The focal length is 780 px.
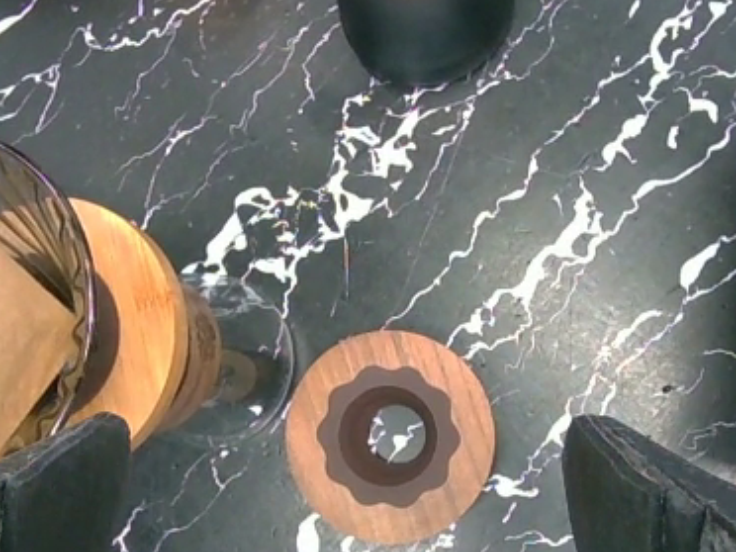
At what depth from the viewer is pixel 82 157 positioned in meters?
0.448

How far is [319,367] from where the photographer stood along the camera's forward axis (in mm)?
373

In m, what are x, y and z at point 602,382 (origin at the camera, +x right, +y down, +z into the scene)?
(0.113, 0.052, 0.369)

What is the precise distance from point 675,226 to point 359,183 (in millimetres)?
159

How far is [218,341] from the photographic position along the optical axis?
1.080 ft

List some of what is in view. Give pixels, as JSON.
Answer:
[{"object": "glass dripper", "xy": [42, 246]}]

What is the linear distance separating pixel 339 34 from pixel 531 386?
0.212m

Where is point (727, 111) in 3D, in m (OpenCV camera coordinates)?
(0.174, -0.079, 0.378)

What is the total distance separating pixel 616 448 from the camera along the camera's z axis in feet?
0.387

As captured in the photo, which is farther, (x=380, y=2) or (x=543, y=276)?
(x=543, y=276)

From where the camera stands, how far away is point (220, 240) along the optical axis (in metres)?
0.422

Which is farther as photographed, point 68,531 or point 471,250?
point 471,250

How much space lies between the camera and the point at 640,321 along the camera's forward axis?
370 millimetres

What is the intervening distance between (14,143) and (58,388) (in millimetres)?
280

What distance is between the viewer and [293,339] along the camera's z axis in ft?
1.327

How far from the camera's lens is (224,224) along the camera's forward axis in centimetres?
42.4

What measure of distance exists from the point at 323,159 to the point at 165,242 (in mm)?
98

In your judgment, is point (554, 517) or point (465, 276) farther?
point (465, 276)
